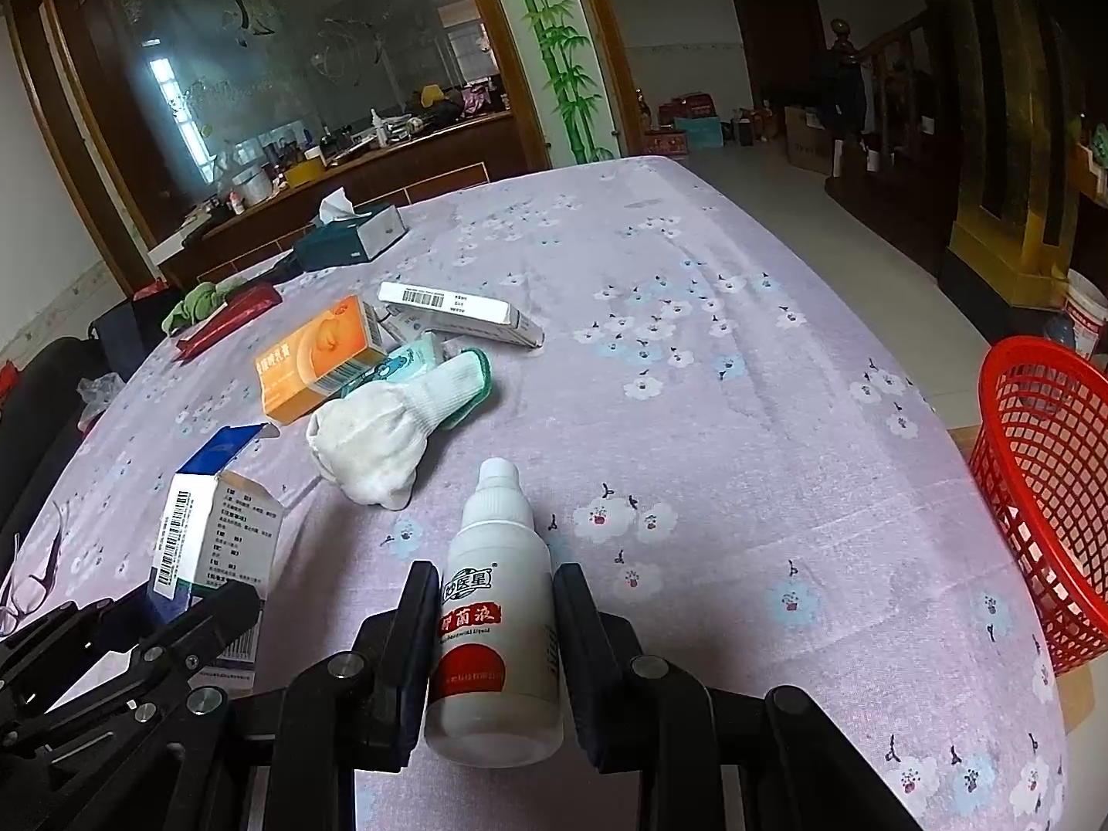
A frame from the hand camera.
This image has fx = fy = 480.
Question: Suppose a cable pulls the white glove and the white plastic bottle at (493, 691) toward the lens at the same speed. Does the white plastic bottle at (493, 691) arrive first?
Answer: yes

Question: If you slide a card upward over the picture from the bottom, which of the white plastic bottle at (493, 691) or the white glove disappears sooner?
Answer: the white plastic bottle

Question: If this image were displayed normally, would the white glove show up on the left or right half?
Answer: left

